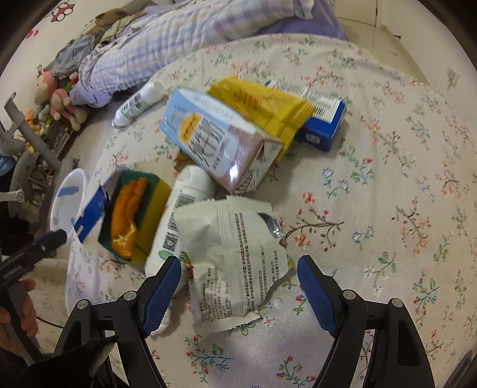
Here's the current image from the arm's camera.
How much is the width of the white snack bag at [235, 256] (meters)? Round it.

Something like 0.07 m.

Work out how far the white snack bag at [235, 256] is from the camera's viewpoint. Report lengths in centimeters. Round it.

It's about 12 cm away.

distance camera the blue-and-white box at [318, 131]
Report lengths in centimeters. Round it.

It's 14 cm away.

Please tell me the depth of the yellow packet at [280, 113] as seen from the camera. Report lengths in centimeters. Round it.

13 cm from the camera.

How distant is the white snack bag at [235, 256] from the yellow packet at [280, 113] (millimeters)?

That's roughly 116 mm.

